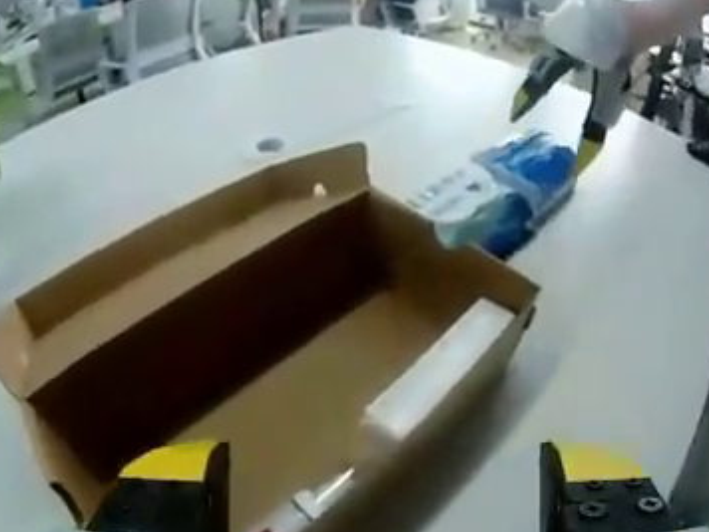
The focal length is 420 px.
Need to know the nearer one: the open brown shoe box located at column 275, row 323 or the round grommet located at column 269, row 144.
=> the open brown shoe box
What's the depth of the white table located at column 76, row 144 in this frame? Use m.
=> 0.630 metres
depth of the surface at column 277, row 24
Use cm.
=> 331.4 centimetres
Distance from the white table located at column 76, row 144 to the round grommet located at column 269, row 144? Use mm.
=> 399 millimetres
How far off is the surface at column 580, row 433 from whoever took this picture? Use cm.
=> 26.0 centimetres
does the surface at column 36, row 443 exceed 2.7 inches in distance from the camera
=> yes
